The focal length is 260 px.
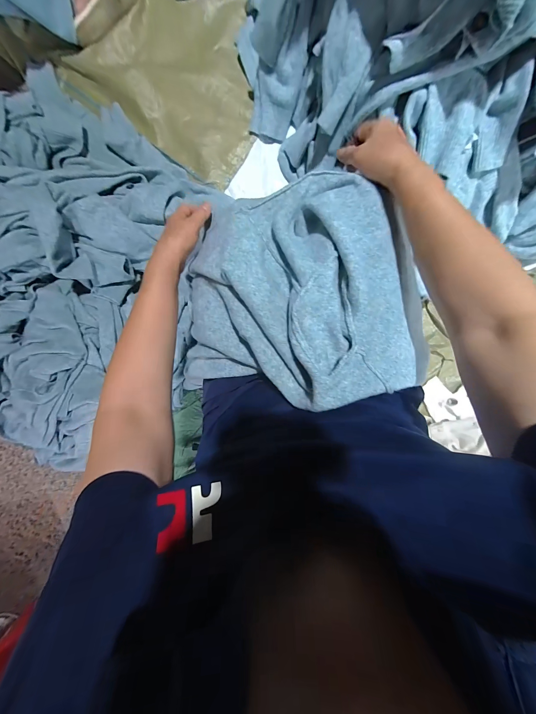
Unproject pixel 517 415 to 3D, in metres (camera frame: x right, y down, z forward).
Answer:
(0.201, 0.047, 0.210)

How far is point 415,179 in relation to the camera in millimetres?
307

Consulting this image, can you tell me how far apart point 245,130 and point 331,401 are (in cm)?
85.5

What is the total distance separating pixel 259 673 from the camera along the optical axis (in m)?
0.137

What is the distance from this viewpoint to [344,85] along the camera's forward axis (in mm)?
532

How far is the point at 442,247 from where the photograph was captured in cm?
28.9

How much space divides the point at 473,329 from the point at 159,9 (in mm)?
1160

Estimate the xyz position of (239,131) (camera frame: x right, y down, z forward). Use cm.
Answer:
(-8.3, -65.1, 75.6)

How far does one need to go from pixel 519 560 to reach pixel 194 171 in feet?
3.231

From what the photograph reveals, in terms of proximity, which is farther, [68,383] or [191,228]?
[68,383]

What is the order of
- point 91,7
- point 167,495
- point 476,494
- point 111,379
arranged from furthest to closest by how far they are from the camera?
point 91,7, point 111,379, point 167,495, point 476,494

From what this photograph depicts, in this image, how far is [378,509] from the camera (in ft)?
0.600

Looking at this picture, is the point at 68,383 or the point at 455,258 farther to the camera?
the point at 68,383

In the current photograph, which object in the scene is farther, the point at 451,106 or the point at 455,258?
the point at 451,106

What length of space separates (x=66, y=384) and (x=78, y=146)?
0.688 metres

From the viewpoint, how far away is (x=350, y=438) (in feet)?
0.752

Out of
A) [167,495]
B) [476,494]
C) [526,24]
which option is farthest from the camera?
[526,24]

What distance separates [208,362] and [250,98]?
80.0cm

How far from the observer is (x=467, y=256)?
10.78 inches

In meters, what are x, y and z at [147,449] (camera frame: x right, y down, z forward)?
(-0.125, 0.096, 0.272)

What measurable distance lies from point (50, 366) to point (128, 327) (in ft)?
1.654

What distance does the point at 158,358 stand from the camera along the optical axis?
0.347 metres

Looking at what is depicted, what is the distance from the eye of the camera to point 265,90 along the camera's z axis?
0.685 meters
